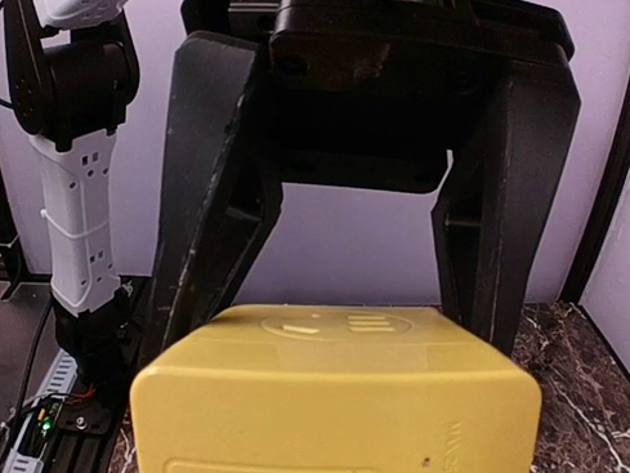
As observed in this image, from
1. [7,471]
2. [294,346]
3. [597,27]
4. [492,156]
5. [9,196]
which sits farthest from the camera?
[9,196]

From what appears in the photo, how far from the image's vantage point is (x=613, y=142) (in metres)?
0.60

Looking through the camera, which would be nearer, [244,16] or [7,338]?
[244,16]

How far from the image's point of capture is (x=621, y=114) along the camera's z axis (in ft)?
1.91

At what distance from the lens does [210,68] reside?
0.291ft

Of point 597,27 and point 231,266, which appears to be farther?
point 597,27

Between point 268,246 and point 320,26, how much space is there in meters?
0.59

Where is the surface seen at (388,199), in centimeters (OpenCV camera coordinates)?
(10.6, -5.5, 63.6)

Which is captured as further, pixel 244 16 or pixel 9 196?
pixel 9 196

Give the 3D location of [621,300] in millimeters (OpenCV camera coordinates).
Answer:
(506, 99, 604)

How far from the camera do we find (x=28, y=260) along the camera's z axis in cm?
67.0

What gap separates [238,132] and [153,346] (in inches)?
1.86

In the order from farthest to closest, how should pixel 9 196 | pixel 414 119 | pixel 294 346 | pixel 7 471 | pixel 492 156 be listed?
pixel 9 196, pixel 7 471, pixel 414 119, pixel 492 156, pixel 294 346

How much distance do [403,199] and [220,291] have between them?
55.0cm

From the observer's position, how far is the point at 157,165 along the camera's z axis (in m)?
0.62

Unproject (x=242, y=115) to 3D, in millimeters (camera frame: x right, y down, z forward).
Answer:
(-15, -25, 88)

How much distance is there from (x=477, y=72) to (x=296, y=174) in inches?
2.66

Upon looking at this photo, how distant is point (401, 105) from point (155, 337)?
0.08 meters

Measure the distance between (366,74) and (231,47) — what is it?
32mm

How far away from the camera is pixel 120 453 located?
1.360 ft

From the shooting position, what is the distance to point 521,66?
0.291 feet

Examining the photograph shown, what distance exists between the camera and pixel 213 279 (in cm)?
11.5

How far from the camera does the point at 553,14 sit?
0.10 m
